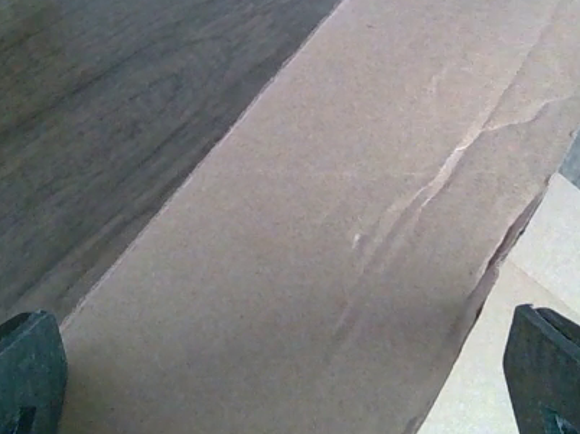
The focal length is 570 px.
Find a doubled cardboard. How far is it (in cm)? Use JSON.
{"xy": [274, 332], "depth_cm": 10.0}
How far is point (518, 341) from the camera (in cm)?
9.0
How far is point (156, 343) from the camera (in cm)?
9.9
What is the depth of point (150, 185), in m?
0.282
